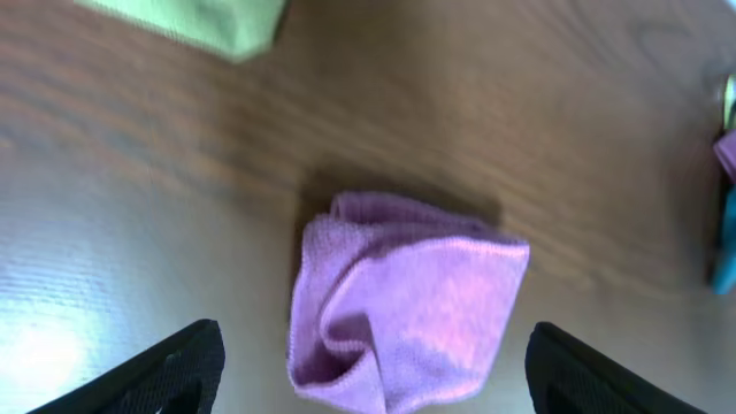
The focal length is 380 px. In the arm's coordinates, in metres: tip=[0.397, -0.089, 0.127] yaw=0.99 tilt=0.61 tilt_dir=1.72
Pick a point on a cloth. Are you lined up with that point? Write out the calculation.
Cloth: pixel (412, 270)
Spot straight below the gripper: (260, 251)
Error right in the image: about 0.077 m
Error up in the image: about -0.009 m
Image right, in the arm's axes = (cos(yaw), sin(yaw)) = (cos(0.99), sin(0.99)) = (0.549, 0.836)
Image up, in the arm's axes = (-sin(yaw), cos(yaw)) = (-0.836, 0.549)
Move = error right * image right + error up * image up = 0.077 * (0.549, 0.836) + (-0.009) * (-0.836, 0.549) = (0.050, 0.059) m
Goal = tip + move = (0.397, -0.089) + (0.050, 0.059) = (0.447, -0.030) m
Length of the move = sqrt(0.050^2 + 0.059^2) = 0.077 m
Lined up (within 0.02 m)? 0.077 >= 0.02, so no
